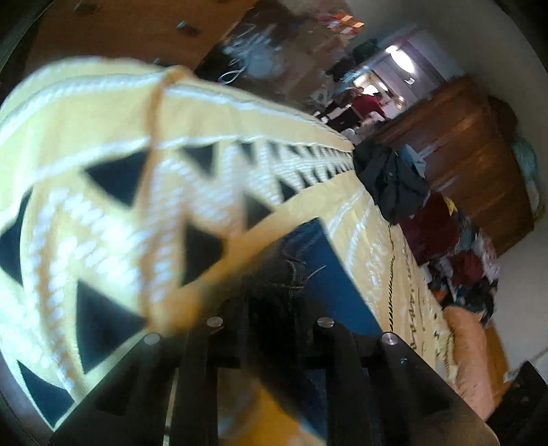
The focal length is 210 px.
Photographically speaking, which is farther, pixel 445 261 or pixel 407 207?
pixel 445 261

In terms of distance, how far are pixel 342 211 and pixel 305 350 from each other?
0.32 metres

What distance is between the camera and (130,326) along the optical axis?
73 mm

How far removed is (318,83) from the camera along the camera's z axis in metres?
1.47

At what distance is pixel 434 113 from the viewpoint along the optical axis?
5.006ft

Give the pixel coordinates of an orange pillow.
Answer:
(469,357)

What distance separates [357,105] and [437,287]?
2.39 m

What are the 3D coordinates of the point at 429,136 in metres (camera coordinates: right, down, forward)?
(1.670, -0.997, 1.633)

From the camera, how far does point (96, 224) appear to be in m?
0.08

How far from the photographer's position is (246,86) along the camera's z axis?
0.99 meters

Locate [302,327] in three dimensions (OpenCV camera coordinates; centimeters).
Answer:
(1.2, 4.1, 8.1)

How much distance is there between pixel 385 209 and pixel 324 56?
1.24 m

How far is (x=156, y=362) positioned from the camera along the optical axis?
0.06 m

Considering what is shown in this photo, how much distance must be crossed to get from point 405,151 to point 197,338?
1088 millimetres

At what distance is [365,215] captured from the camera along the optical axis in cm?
48.9

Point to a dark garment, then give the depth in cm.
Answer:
[390, 178], 76.3 cm

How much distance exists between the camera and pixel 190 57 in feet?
2.24

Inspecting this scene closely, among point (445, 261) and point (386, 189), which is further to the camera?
point (445, 261)

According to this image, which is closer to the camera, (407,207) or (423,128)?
(407,207)
